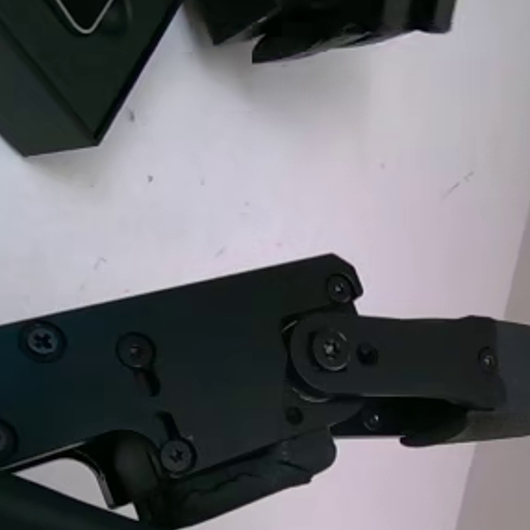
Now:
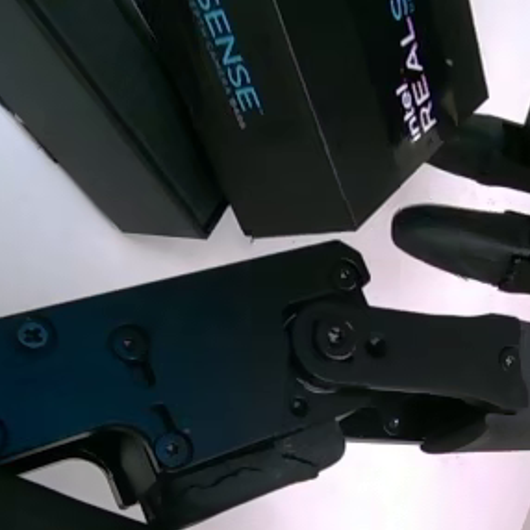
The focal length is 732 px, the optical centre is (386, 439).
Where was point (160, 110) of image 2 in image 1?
[42, 28]
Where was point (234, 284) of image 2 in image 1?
on the gripper
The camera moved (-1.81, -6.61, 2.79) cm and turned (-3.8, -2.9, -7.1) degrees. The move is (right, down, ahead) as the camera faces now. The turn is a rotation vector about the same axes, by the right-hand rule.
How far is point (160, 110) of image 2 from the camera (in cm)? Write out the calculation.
Match in image 1: (42, 28)
Lens distortion: too large to triangulate
Depth by eye ≈ 18.8 cm
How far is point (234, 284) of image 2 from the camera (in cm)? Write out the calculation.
Match in image 1: it moves with the camera, so can't triangulate
Depth by eye ≈ 8.5 cm
